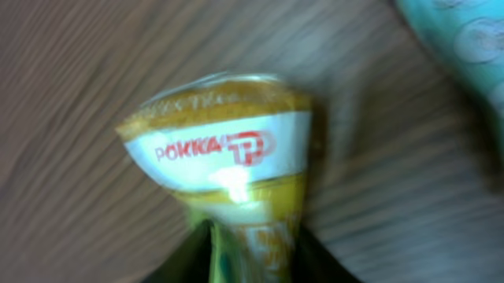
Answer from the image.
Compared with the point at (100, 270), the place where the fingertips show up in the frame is higher.
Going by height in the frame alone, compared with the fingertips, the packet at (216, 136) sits higher.
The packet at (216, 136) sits 4.3 centimeters from the gripper's fingertips.
